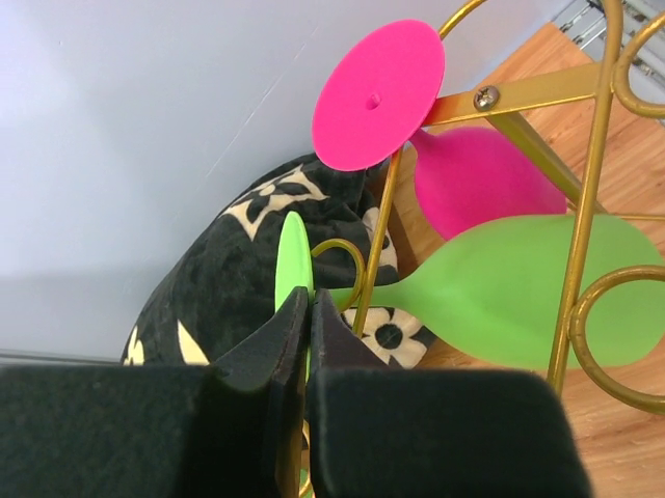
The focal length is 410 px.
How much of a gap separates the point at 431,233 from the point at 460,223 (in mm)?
332

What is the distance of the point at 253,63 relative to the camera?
0.497m

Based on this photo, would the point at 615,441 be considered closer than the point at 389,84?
No

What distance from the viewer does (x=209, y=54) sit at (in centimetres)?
47.7

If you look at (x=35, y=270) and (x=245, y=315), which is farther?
(x=35, y=270)

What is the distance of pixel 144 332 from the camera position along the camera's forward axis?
594mm

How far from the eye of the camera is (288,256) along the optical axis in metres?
0.185

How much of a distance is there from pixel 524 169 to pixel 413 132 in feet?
0.313

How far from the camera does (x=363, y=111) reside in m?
0.181

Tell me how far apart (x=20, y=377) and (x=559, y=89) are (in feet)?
0.501

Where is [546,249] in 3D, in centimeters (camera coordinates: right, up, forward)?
(9.4, -0.1, 17.3)

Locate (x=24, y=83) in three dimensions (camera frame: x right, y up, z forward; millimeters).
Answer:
(-351, 188, 461)

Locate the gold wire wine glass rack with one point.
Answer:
[587,208]

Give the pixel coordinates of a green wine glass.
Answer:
[520, 291]

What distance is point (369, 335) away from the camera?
1.428 ft

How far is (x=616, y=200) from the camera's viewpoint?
0.405 m

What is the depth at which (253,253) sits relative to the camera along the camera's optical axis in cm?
47.3

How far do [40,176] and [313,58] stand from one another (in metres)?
0.414
